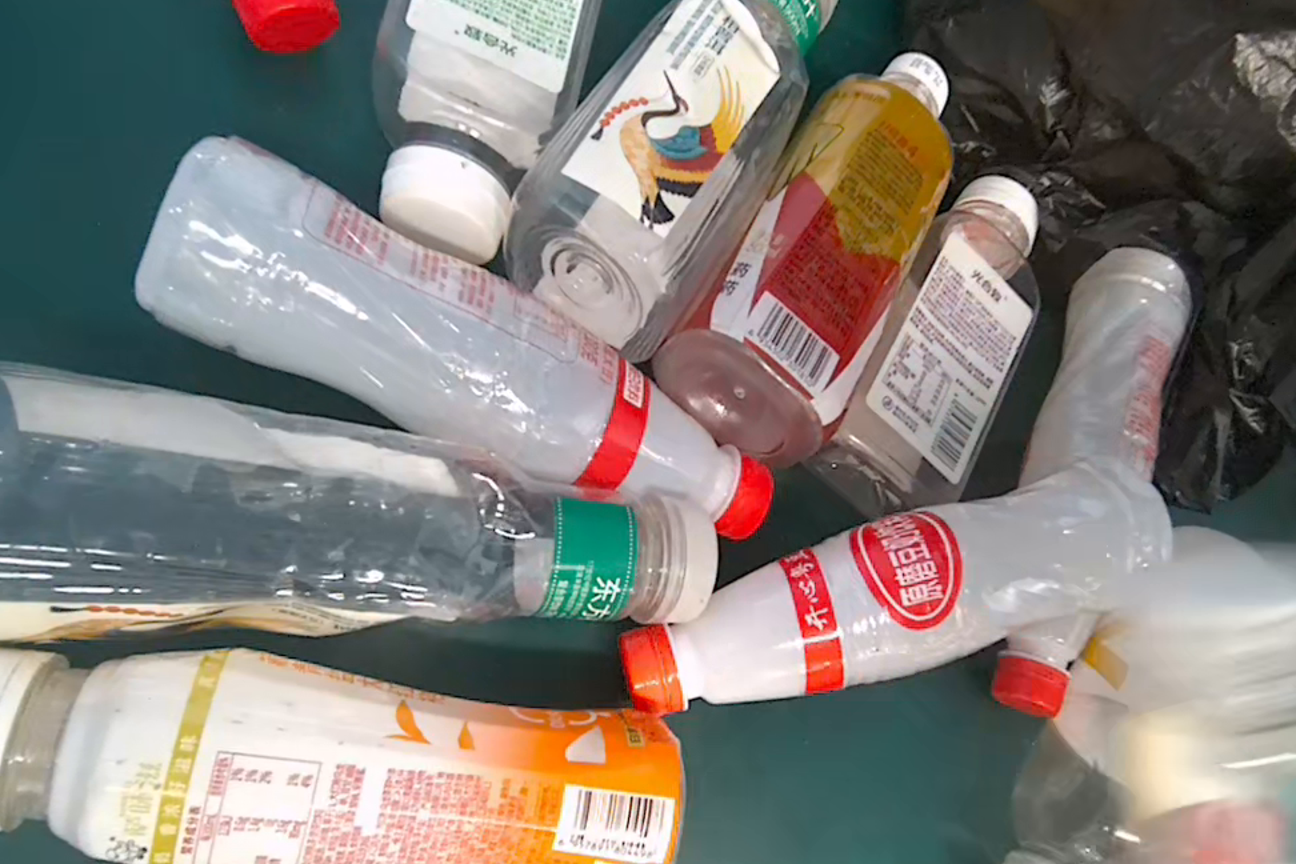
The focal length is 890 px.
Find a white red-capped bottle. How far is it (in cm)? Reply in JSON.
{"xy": [894, 599], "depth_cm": 31.0}
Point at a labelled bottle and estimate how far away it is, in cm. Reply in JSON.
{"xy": [272, 271], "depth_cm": 23.8}
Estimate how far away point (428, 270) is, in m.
0.260
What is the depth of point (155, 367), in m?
0.273
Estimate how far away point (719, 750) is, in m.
0.335
